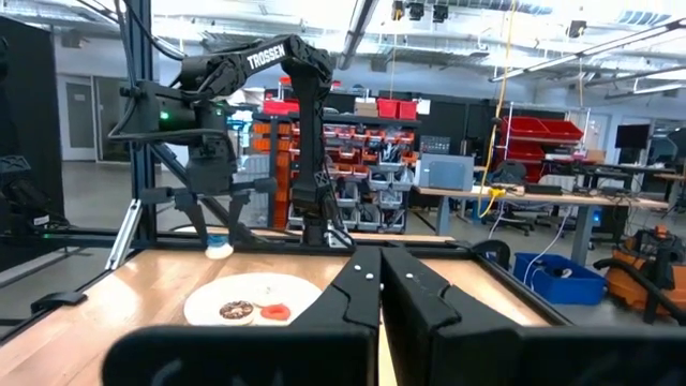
How far is the spot at pixel [77, 146] from where the picture was taken? [m] Leave out the unit.
4.77
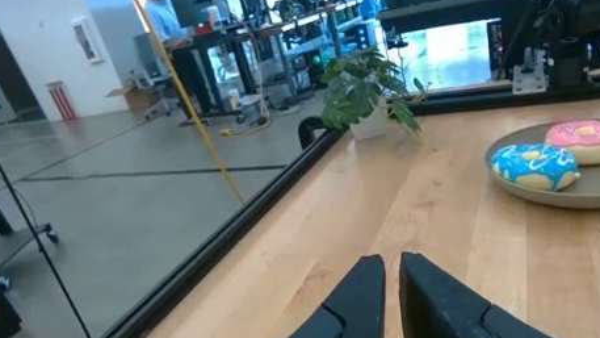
How far is the spot at pixel [197, 178] from where the picture was taken? [m] Leave out the unit.
3.22
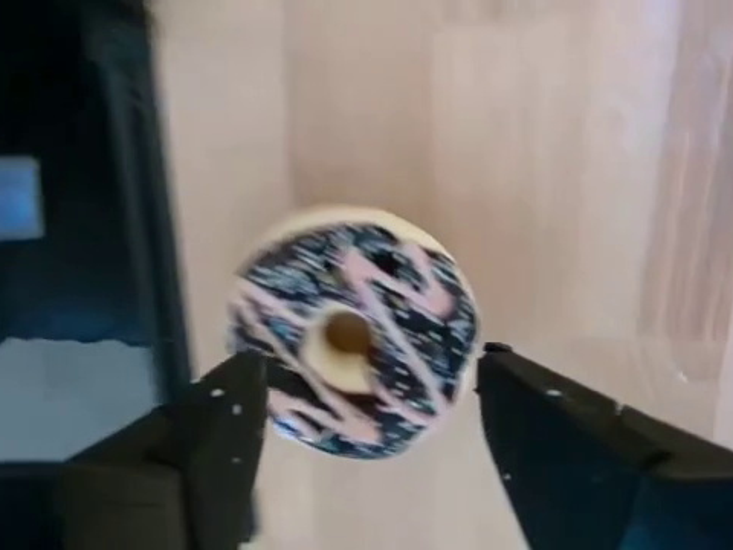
How far is the spot at pixel [545, 315] from where the picture was taken? [m] Leave out the unit.
0.17
